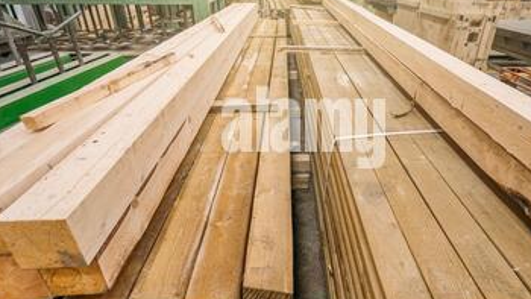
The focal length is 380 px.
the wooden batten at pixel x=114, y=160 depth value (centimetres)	131
